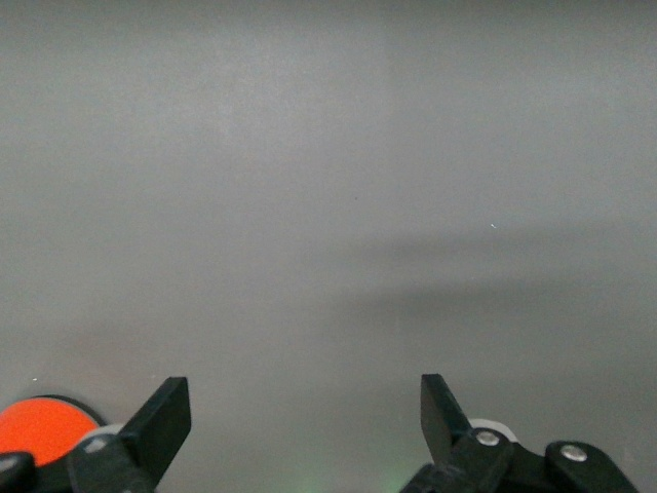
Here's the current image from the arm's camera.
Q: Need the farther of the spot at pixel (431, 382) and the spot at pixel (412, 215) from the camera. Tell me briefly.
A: Probably the spot at pixel (412, 215).
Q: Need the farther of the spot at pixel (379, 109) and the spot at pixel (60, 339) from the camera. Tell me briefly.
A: Probably the spot at pixel (60, 339).
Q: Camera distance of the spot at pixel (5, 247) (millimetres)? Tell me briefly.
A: About 559 millimetres from the camera.
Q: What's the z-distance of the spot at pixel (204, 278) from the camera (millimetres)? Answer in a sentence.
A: It's 569 millimetres away.
